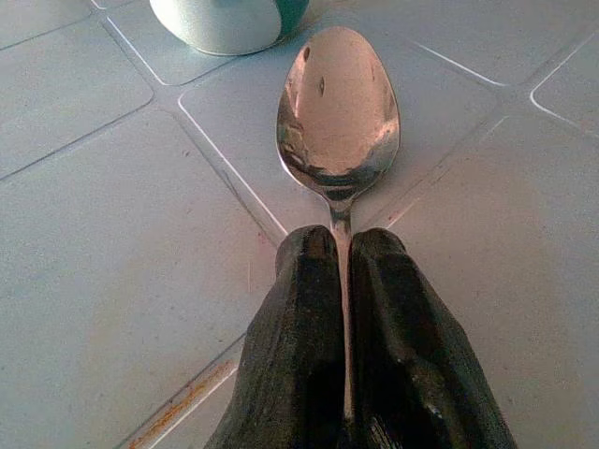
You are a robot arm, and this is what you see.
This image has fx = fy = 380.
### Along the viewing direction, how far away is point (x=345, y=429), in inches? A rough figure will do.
I'd estimate 3in.

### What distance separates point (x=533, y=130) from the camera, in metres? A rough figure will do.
Point (x=533, y=130) sits about 0.14m away.

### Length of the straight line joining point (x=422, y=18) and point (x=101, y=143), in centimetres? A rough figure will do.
roughly 16cm

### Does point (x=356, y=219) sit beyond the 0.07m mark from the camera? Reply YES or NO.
YES

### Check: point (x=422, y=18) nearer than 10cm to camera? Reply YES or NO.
NO

